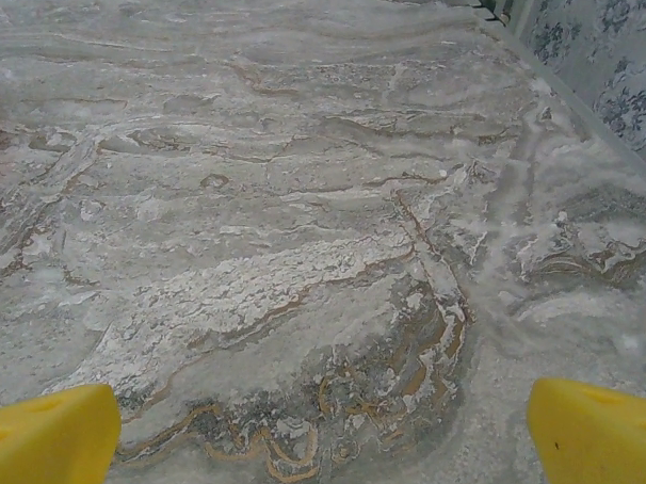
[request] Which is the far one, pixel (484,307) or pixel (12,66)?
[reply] That would be pixel (12,66).
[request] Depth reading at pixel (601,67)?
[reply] About 34.0 centimeters.
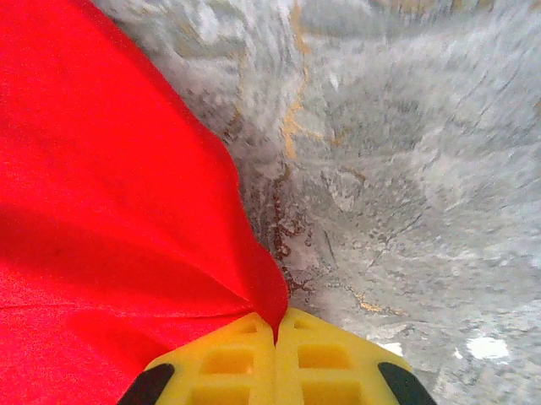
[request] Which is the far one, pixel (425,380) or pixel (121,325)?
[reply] That would be pixel (121,325).
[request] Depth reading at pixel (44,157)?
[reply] About 13.0 centimeters.
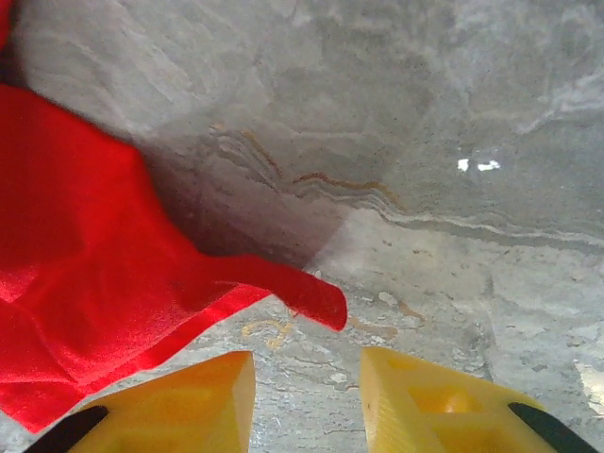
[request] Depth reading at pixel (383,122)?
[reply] About 7.7 centimeters.
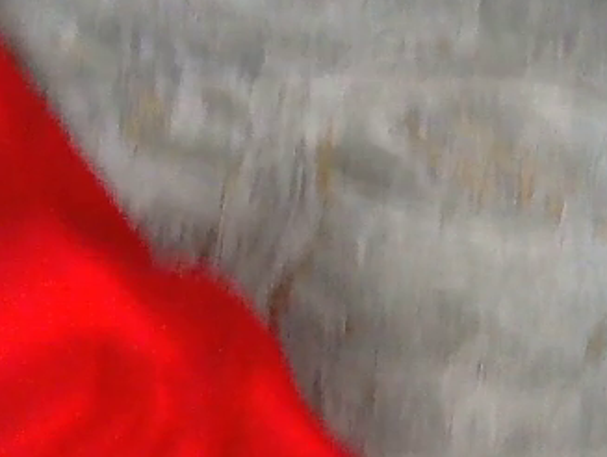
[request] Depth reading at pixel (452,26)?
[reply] About 15.0 centimeters.
